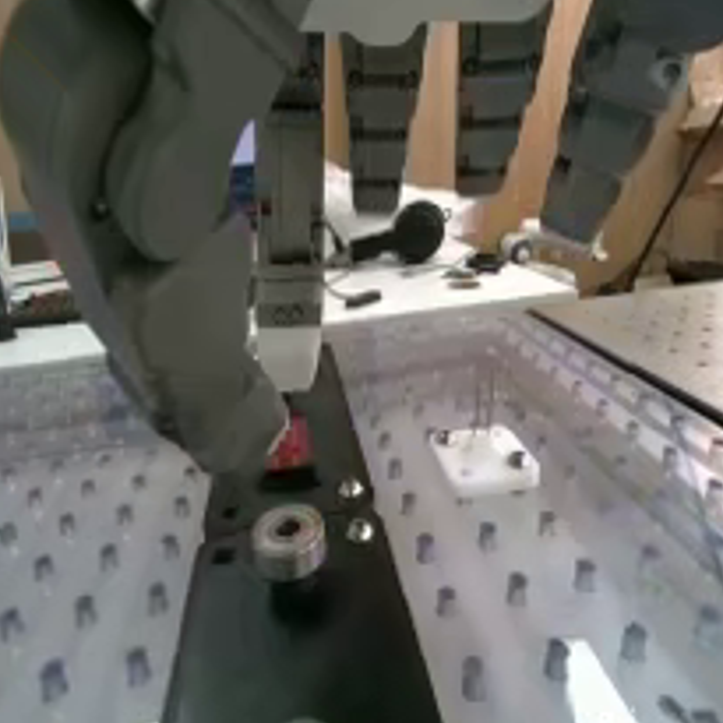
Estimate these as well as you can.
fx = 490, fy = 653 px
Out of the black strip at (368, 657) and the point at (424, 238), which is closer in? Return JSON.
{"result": "black strip at (368, 657)"}
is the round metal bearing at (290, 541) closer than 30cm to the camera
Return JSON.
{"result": true}
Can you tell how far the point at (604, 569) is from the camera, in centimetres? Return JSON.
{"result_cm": 16.2}
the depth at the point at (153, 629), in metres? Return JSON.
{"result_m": 0.154}
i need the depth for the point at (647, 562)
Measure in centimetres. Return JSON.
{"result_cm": 16.4}
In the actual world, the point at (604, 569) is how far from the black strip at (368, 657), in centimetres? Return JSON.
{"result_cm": 8.7}
